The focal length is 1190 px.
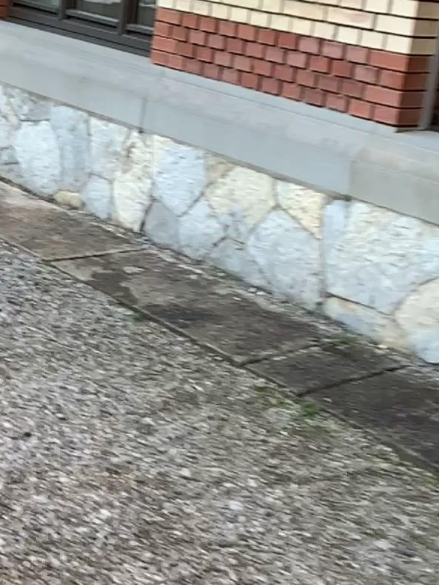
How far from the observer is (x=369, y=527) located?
337 cm

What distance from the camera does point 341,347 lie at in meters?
4.64

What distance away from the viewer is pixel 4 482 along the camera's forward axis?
3301mm

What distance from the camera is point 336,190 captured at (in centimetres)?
489

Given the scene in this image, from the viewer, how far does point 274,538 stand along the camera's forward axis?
10.6 ft

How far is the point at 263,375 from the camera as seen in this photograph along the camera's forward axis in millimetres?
4315

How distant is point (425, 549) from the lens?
3.29 metres
